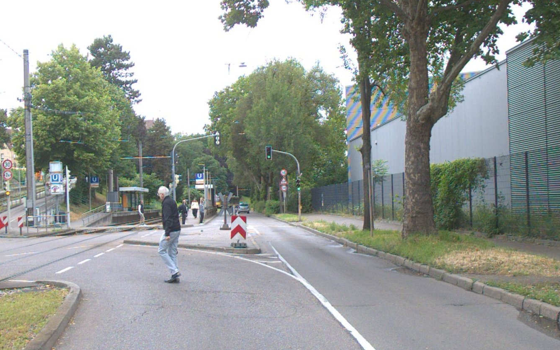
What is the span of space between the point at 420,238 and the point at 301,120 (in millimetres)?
48945

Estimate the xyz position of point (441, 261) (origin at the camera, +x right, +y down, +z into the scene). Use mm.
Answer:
(3681, 1879, 15590)

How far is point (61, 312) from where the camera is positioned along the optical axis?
8.32m

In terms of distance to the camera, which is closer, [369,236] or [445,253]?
[445,253]

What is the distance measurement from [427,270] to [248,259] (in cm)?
499

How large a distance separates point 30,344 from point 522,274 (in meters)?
9.73

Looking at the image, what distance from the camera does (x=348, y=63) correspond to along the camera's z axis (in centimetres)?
2948

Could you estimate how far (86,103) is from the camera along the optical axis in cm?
5682

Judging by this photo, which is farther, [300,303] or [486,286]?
[486,286]

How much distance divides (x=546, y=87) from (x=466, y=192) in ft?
15.6

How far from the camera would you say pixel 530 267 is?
545 inches

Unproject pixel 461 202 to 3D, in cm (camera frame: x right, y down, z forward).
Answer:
(738, 106, 2804)

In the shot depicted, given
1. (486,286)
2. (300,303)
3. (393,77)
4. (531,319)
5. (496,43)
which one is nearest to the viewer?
(531,319)

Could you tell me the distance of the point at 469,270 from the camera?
14.2 metres

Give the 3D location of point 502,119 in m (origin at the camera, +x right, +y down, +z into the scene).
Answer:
(10.17, -2.41, 31.70)

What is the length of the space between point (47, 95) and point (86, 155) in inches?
227

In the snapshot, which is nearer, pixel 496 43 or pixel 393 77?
pixel 496 43

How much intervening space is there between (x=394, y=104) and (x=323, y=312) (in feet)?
59.6

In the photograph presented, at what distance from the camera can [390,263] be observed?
59.9ft

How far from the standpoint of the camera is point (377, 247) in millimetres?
21385

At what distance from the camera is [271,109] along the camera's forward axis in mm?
69042

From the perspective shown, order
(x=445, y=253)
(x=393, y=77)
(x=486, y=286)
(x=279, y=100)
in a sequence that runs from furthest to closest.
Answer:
1. (x=279, y=100)
2. (x=393, y=77)
3. (x=445, y=253)
4. (x=486, y=286)

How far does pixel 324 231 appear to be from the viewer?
34053 millimetres
